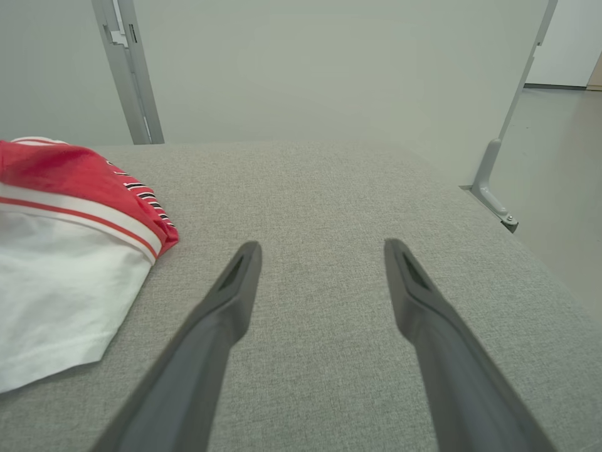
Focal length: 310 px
Is the surface at (511, 294) in excess of 60 centimeters from the lens?

No

How much farther from the viewer is the surface at (343, 172) than the surface at (308, 347), in cm? Round it.

19

Along the viewing direction, how far away is the surface at (357, 62), in cm? Round it.

74

The surface at (195, 328) vs the surface at (355, 314), which is nearer the lens?

surface at (195, 328)

I'd like the distance from the camera to the surface at (556, 90). Give it in cm. Round it.

277

Judging from the image, how far is the surface at (308, 347) from the surface at (357, 62), in cm? Round it.

73

